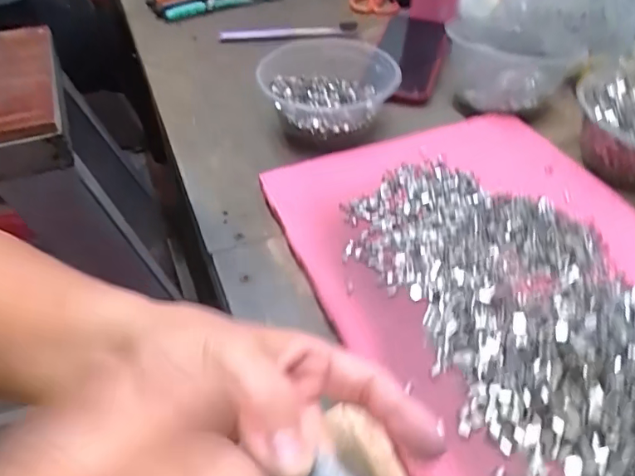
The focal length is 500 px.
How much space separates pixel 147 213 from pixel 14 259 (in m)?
0.774

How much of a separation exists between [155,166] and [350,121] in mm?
1010

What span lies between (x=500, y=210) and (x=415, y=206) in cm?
6.8

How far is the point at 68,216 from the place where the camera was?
0.665 m

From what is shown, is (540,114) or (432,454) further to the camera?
(540,114)

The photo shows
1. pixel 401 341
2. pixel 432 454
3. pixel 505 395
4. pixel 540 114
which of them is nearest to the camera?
pixel 432 454

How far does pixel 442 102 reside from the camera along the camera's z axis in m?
0.571

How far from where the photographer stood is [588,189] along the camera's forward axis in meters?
0.437

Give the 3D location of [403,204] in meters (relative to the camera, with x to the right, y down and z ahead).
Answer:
(0.070, -0.027, 0.407)

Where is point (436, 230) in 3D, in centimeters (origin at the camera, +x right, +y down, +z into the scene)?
(9.2, -0.6, 38.8)

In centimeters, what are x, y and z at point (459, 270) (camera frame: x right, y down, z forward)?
(10.0, 2.3, 35.3)

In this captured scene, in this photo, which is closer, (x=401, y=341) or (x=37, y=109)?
(x=401, y=341)

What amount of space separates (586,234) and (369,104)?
21.4 centimetres

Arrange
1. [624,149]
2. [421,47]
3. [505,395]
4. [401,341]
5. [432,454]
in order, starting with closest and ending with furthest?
[432,454] < [505,395] < [401,341] < [624,149] < [421,47]

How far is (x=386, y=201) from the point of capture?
40.9 cm

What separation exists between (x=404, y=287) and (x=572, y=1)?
560 mm

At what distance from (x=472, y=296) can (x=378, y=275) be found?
66mm

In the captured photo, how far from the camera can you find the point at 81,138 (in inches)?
36.41

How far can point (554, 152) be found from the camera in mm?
468

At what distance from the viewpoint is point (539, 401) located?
0.285m

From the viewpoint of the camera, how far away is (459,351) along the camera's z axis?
1.037 ft

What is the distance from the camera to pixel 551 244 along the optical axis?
0.373 metres

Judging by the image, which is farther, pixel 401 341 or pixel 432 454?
pixel 401 341
